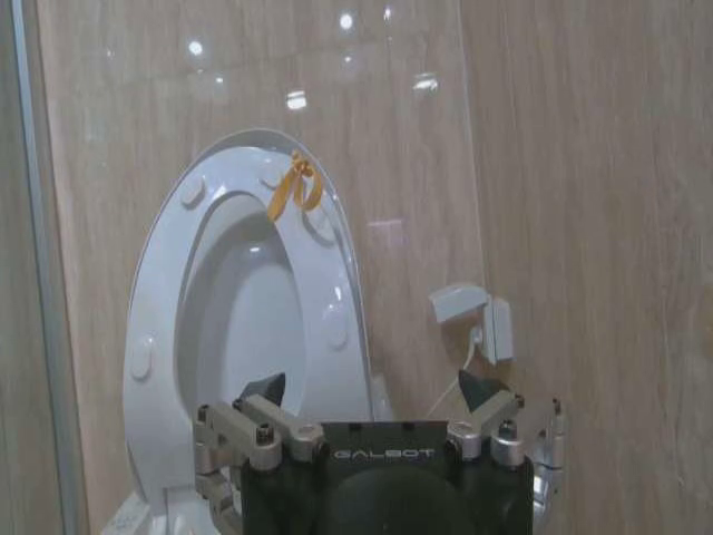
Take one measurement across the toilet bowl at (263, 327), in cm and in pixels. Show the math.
Real size ≈ 36.9 cm
Endpoints: (126, 343), (362, 317)
Apparent size = √((362 − 126)² + (343 − 317)²) = 237 px
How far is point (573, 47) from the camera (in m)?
0.48
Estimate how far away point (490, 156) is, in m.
0.83
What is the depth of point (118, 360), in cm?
89.8
